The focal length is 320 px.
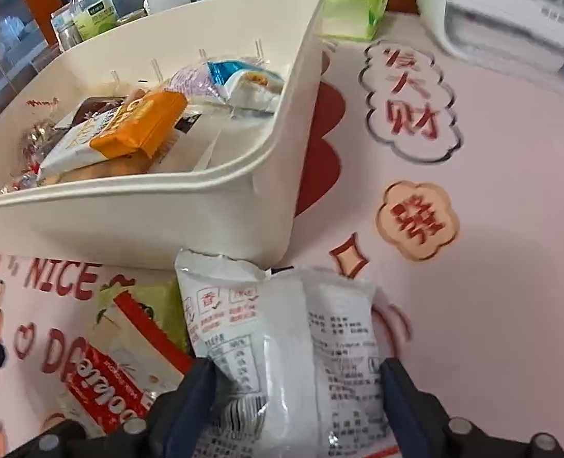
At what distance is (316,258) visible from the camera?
0.17m

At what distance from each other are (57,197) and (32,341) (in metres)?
0.14

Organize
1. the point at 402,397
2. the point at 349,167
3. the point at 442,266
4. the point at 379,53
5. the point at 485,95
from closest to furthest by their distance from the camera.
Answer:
the point at 402,397, the point at 442,266, the point at 349,167, the point at 485,95, the point at 379,53

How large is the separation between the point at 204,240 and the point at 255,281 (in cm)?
2.8

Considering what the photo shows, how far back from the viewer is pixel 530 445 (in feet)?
0.17

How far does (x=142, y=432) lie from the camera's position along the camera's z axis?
0.212ft

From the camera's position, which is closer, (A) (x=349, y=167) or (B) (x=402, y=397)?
(B) (x=402, y=397)

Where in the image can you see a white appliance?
(522, 3)

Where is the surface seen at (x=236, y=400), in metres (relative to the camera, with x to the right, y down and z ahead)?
(-0.016, 0.057, 0.095)

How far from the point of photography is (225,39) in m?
0.27

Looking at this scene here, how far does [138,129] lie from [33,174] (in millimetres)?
164

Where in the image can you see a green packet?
(352, 3)

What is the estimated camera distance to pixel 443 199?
0.590 ft

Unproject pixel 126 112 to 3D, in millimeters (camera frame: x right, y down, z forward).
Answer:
(-94, -74, 166)

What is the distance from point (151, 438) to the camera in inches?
2.52

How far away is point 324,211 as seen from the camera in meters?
0.18

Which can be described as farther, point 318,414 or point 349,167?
point 349,167

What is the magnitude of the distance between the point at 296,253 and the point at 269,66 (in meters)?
0.21

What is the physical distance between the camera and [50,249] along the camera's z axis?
177mm

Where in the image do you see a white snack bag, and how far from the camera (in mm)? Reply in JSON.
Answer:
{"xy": [285, 369], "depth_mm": 94}
